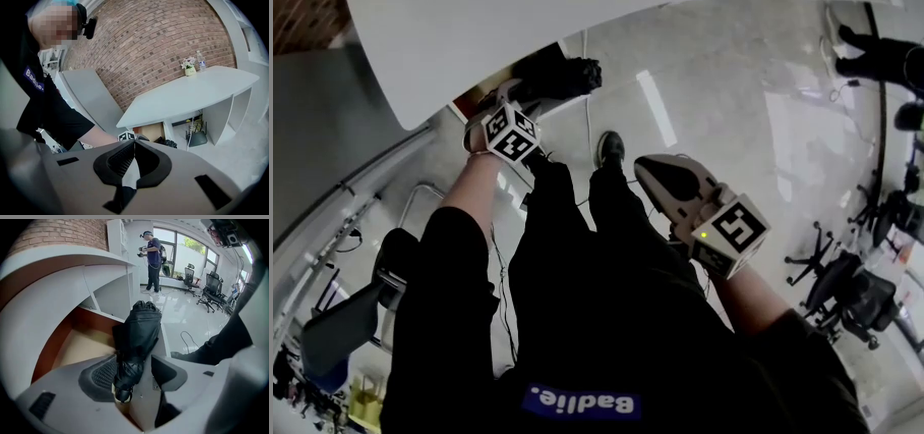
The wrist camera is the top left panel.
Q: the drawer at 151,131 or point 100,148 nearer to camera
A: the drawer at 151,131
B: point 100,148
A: B
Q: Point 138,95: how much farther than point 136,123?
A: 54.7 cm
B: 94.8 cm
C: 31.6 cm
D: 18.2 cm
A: A
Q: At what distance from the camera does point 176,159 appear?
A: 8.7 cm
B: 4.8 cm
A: B
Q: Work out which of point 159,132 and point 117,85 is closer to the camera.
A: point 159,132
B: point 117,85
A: A
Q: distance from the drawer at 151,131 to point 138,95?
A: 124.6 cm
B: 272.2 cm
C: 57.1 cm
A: C
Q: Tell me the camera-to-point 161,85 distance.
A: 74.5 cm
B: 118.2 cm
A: A
